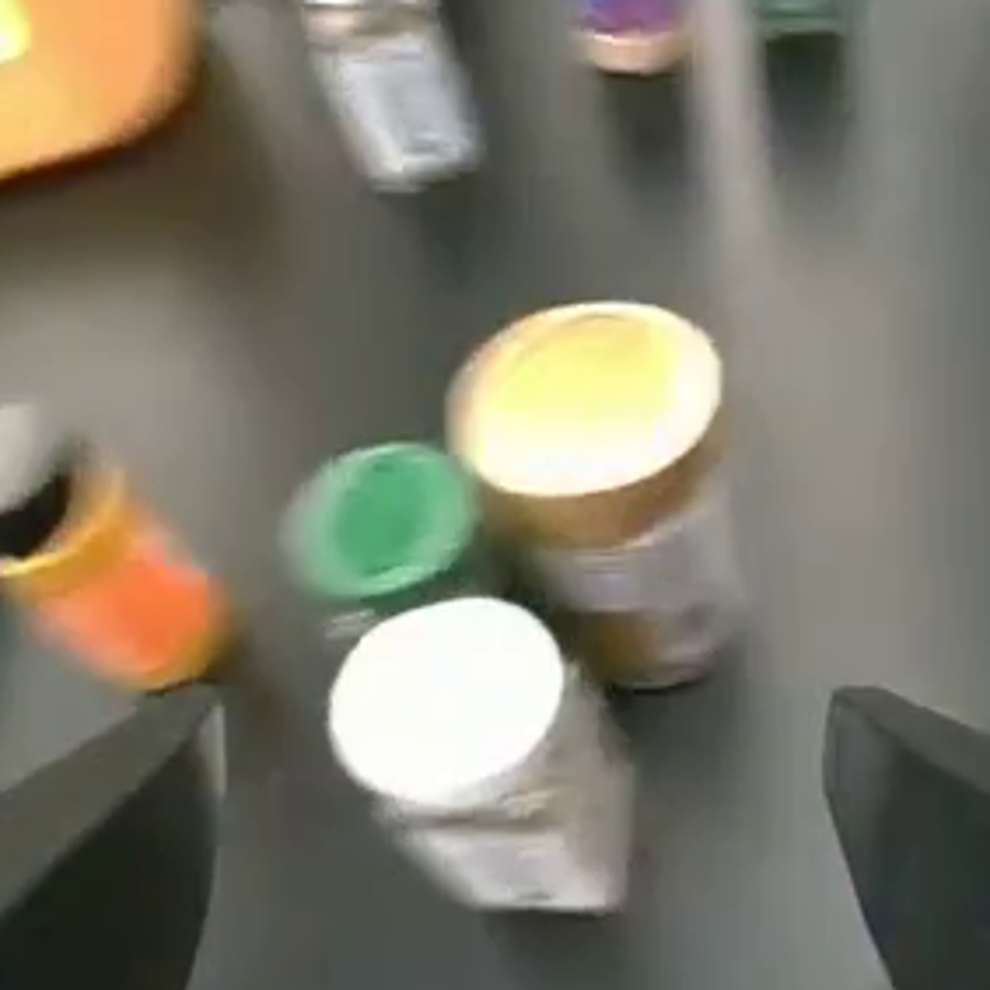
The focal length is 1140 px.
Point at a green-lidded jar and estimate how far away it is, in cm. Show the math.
Position in the image: (383, 522)
Endpoints: (291, 567), (472, 502)
Size in pixels = √((472 - 291)² + (567 - 502)²) = 192 px
Real size ≈ 4.7 cm
Depth = focal length · real size / size in pixels = 1140 · 4.7 / 192 = 27.9 cm
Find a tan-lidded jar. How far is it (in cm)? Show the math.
Position in the image: (582, 404)
Endpoints: (487, 506), (720, 486)
Size in pixels = √((720 - 487)² + (506 - 486)²) = 234 px
Real size ≈ 5.8 cm
Depth = focal length · real size / size in pixels = 1140 · 5.8 / 234 = 28.3 cm
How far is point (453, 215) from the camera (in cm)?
49.3
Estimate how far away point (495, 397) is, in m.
0.28
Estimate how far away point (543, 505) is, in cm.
26.3
